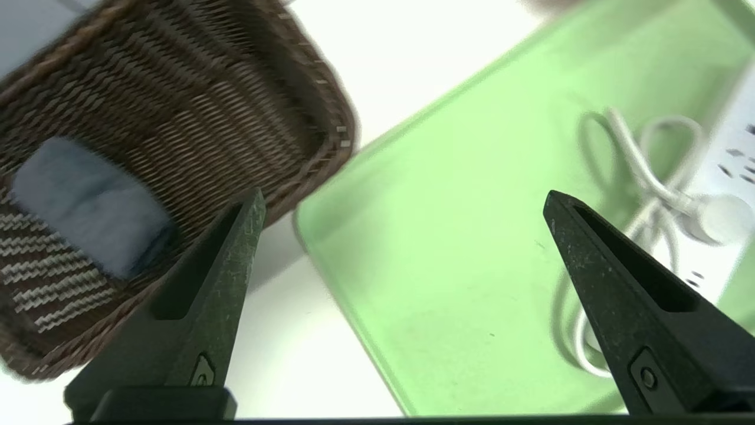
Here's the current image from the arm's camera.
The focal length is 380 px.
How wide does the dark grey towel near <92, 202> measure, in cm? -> 6.9
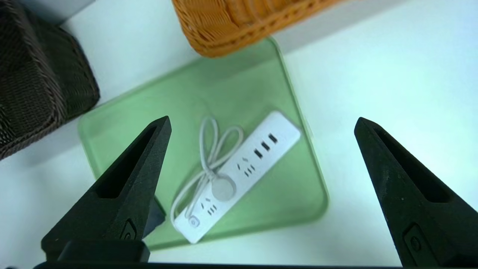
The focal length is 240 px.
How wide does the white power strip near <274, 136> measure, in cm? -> 4.8
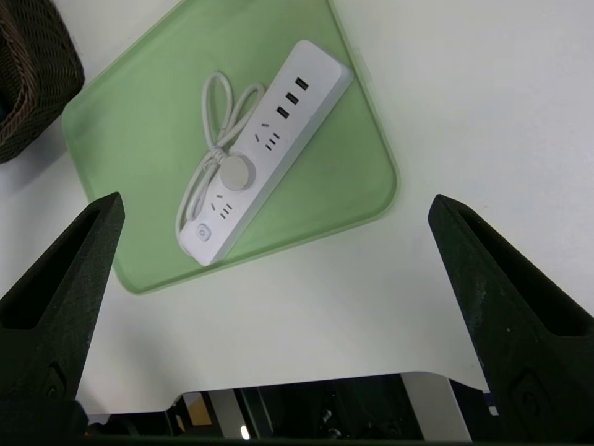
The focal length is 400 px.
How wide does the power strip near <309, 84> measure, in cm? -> 5.4
